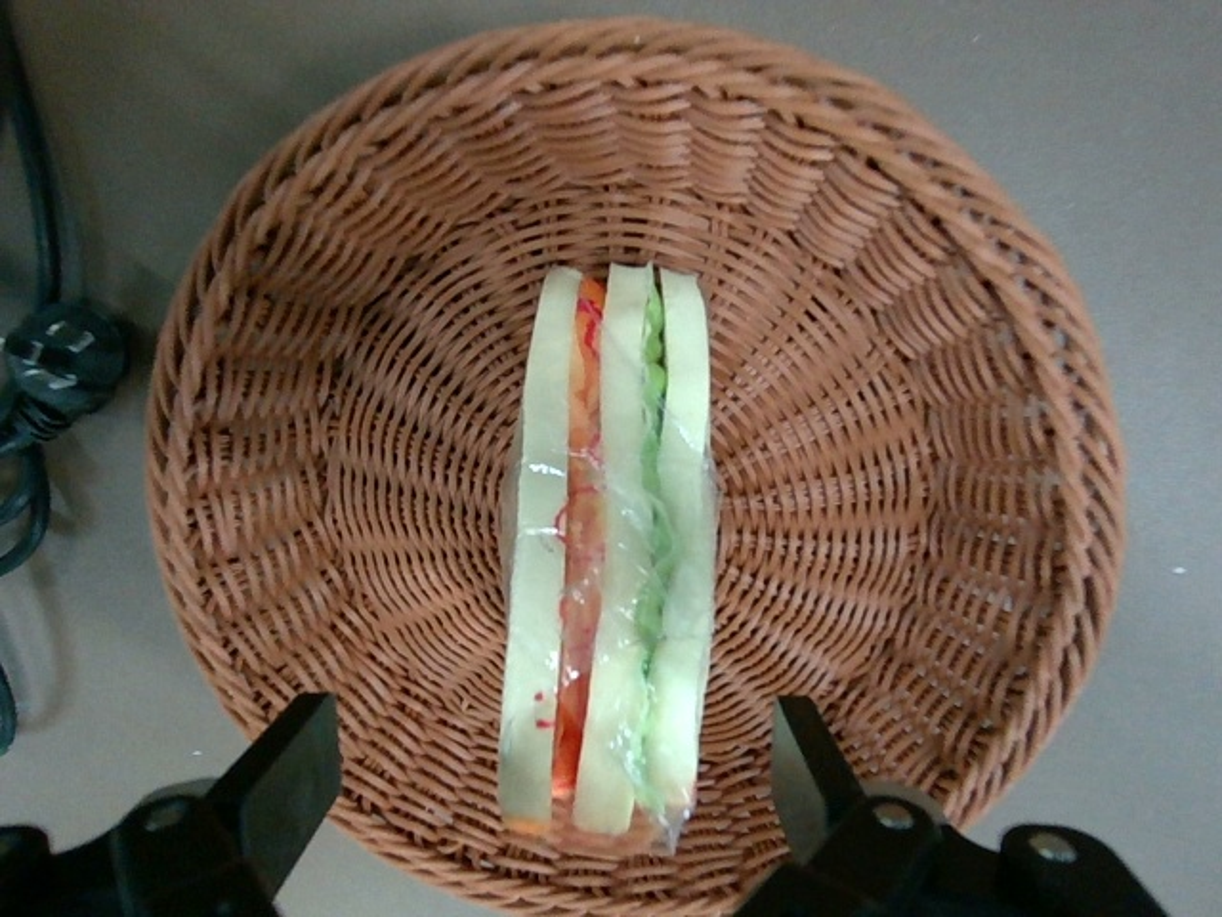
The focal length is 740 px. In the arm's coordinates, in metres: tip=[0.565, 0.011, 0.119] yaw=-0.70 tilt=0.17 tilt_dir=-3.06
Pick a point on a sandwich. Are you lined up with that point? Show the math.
Sandwich: at (606, 574)
Where the gripper would land: (563, 700)
Offset right in the picture ≈ 0.007 m
Offset up in the picture ≈ 0.021 m
Picture right, in the arm's axes = (cos(yaw), sin(yaw)) = (cos(-0.70), sin(-0.70)) = (0.765, -0.644)
Picture up, in the arm's axes = (-sin(yaw), cos(yaw)) = (0.644, 0.765)
Move = offset right × picture right + offset up × picture up = 0.007 × (0.765, -0.644) + 0.021 × (0.644, 0.765) = (0.019, 0.012) m
Goal = tip + move = (0.565, 0.011) + (0.019, 0.012) = (0.584, 0.023) m
Distance to move = √(0.019² + 0.012²) = 0.022 m
Lined up (within 0.02 m)? 0.022 ≥ 0.02, so no
